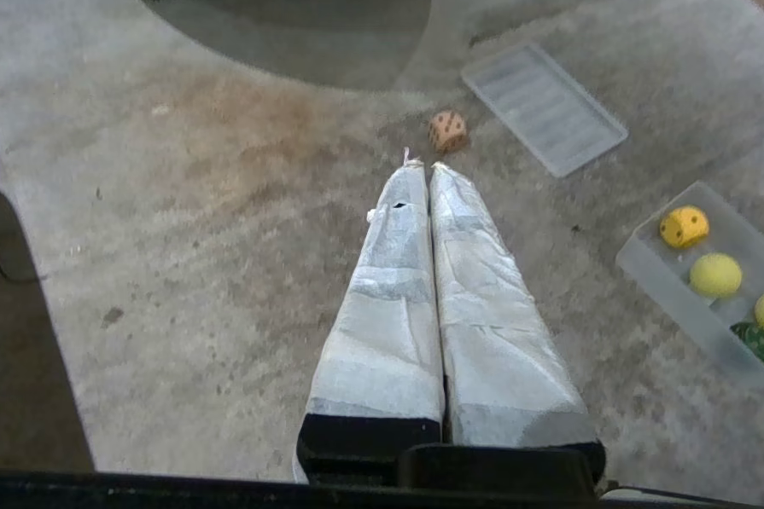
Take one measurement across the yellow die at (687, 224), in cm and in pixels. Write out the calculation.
Actual size ≈ 6.9 cm
Opposite edges: (664, 239), (704, 214)
Size in pixels = sqrt((704 - 664)^2 + (239 - 214)^2) = 47 px
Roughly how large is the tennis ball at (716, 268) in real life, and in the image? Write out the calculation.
Actual size ≈ 6.5 cm
Opposite edges: (716, 253), (716, 297)
Size in pixels = 297 - 253 = 44 px
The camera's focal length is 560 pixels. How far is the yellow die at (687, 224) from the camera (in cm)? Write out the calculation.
Depth = focal length * actual size / size in pixels = 560 * 6.9 / 47 = 82.2 cm
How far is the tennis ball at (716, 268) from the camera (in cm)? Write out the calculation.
Depth = focal length * actual size / size in pixels = 560 * 6.5 / 44 = 82.7 cm
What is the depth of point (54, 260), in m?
0.747
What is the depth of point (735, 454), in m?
0.727
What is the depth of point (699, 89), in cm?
108.5
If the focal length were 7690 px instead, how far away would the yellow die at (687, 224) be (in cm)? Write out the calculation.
Depth = focal length * actual size / size in pixels = 7690 * 6.9 / 47 = 1129.0 cm
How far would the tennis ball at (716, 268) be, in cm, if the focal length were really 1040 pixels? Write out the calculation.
Depth = focal length * actual size / size in pixels = 1040 * 6.5 / 44 = 153.6 cm
